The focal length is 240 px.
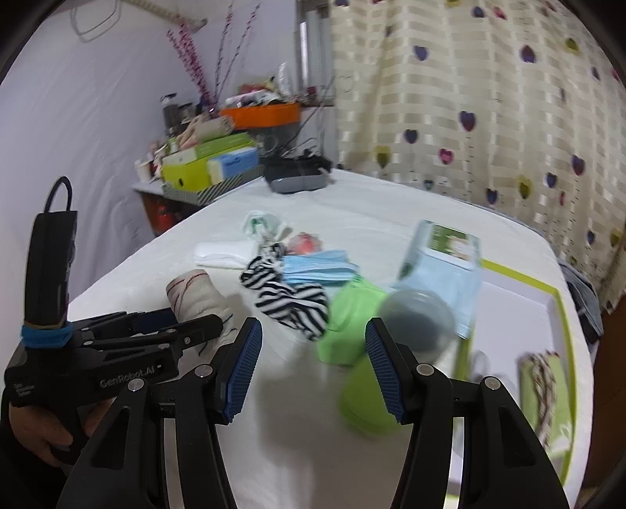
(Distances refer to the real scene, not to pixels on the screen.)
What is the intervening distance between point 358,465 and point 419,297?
0.149 metres

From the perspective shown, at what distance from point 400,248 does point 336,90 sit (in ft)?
1.653

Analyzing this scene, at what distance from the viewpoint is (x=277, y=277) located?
11.08 inches

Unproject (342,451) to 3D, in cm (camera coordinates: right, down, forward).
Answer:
(2.4, 14.6, 14.3)

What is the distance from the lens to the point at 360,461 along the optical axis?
0.135m

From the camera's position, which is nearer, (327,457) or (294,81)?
(327,457)

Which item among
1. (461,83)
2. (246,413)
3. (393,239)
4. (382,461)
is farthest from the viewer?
(461,83)

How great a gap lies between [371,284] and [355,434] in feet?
0.472

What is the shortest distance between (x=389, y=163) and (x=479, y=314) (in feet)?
1.843

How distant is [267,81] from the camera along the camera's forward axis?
733mm

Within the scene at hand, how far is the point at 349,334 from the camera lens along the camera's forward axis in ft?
0.712

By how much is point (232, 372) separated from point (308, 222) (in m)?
0.359

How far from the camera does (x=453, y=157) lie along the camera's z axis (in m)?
0.588

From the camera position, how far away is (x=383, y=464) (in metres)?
0.130

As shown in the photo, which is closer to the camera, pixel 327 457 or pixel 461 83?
pixel 327 457

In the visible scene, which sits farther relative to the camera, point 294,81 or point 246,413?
point 294,81

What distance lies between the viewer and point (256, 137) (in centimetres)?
77.1

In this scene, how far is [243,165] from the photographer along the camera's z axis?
61.0 centimetres

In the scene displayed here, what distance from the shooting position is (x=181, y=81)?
2.635 ft

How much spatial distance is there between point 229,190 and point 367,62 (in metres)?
0.529

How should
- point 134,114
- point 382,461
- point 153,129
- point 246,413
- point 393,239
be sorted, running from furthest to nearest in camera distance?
point 153,129, point 134,114, point 393,239, point 246,413, point 382,461

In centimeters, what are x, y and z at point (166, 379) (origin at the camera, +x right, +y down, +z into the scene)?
(-8.0, 6.4, 10.3)

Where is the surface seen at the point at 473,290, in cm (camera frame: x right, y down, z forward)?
(15.8, 2.8, 19.6)
